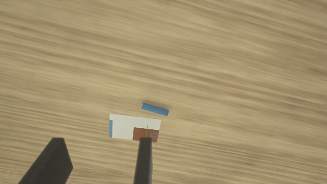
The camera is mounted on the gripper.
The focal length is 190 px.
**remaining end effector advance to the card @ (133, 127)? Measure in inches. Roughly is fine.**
7 in

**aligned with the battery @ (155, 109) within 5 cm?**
no

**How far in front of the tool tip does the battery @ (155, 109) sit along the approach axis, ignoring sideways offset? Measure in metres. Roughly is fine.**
0.17 m

